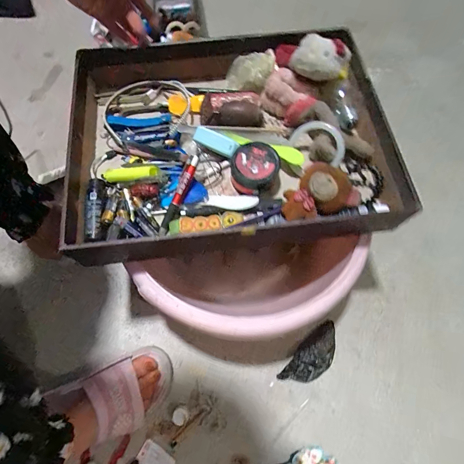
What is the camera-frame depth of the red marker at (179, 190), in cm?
39.5
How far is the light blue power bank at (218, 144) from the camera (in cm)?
42.7
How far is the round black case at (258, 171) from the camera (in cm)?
41.2
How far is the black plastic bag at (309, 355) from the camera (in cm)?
48.0
